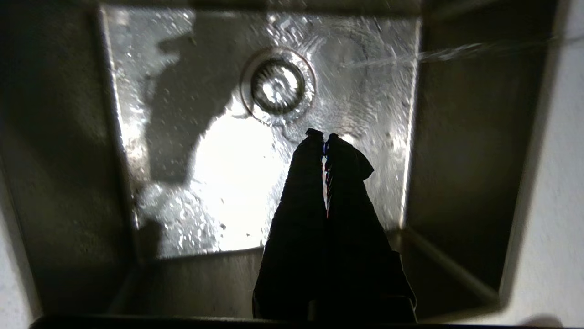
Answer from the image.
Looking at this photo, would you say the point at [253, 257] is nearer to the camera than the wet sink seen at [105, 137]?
Nope.

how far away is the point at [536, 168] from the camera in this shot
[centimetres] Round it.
34 cm.

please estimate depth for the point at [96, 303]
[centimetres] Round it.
35 cm.

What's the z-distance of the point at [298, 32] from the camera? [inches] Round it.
17 in.

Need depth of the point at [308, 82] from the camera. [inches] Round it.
18 in.

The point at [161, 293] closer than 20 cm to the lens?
Nope.

